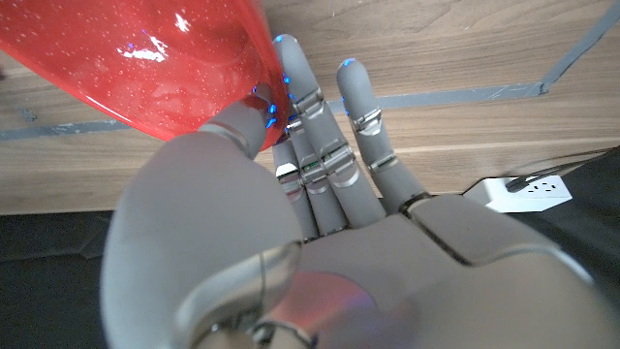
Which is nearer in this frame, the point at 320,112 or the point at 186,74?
the point at 320,112

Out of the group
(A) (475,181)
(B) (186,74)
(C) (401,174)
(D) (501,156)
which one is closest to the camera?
(C) (401,174)

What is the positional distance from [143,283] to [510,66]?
330mm

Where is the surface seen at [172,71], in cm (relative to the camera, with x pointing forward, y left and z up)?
(16.0, 9.8, 7.4)

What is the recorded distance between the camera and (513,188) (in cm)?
39.0

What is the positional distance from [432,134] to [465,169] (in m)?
0.141

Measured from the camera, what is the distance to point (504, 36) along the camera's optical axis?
0.199 meters

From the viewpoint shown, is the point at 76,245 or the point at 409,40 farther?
the point at 76,245

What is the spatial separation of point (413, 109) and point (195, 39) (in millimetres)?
245

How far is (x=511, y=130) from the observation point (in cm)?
30.8

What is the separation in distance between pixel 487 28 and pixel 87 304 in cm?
75.2

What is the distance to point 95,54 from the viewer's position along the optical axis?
0.140 m

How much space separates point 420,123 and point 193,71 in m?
0.276

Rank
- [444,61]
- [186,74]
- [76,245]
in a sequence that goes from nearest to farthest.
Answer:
[186,74]
[444,61]
[76,245]

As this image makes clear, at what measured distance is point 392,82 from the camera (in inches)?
9.45

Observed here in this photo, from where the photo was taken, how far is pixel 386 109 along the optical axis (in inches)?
10.68

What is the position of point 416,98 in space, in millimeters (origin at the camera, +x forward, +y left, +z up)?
(258, -132, 90)

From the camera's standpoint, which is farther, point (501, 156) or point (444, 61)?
point (501, 156)

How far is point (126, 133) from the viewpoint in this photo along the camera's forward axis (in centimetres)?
29.6

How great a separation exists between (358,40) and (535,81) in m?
0.212

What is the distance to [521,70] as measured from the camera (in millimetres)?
229

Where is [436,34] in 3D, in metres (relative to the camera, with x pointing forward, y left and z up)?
(0.197, -0.120, 0.123)

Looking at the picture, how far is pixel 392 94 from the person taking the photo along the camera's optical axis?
0.254 m
